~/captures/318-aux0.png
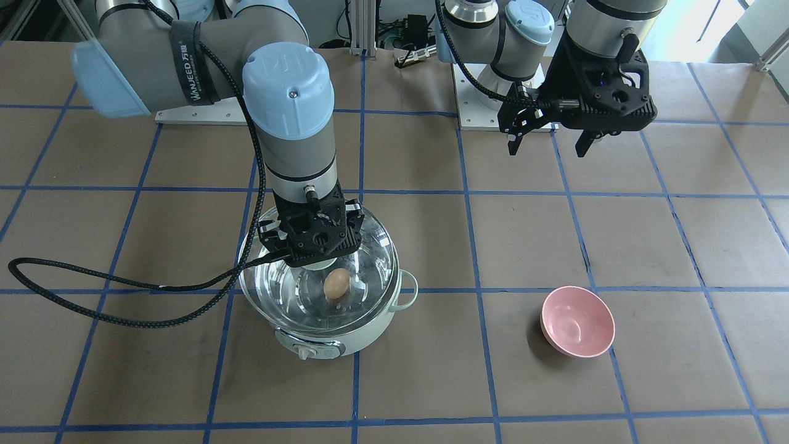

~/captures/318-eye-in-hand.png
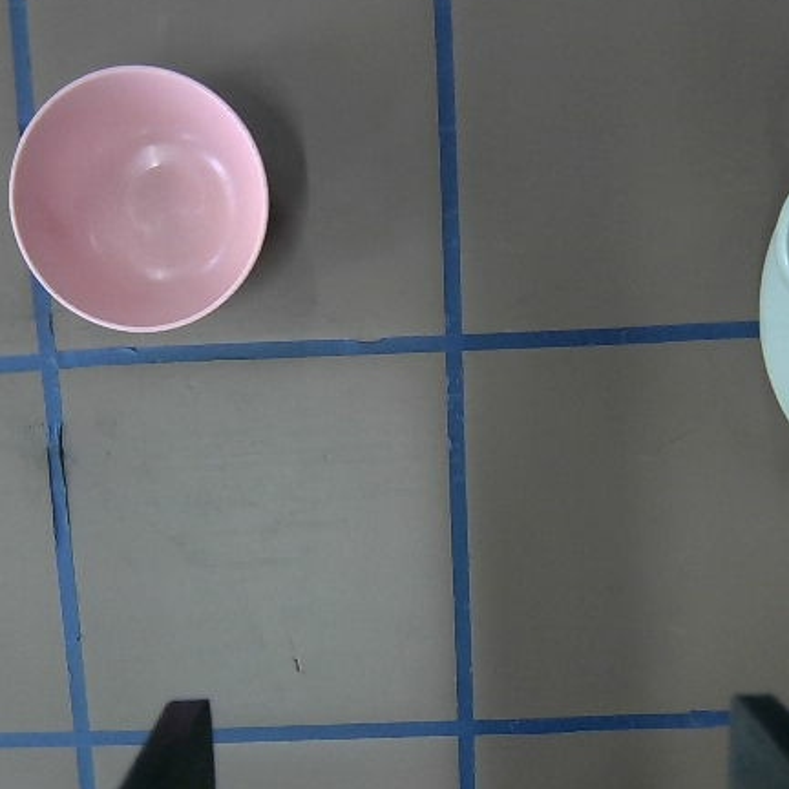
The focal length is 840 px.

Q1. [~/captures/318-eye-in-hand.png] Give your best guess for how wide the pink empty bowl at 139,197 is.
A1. 13.5 cm

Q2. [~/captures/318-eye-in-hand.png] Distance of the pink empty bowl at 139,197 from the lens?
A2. 48.1 cm

